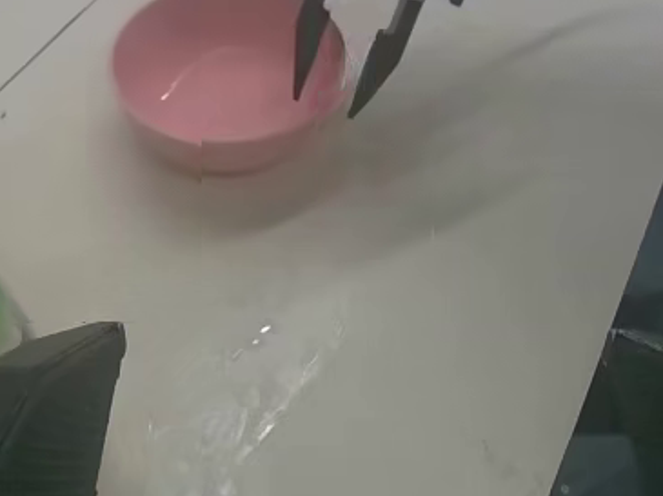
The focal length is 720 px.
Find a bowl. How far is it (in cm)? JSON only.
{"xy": [202, 62], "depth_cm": 44.0}
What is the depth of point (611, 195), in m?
0.41
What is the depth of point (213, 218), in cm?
39.9
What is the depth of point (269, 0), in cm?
42.0
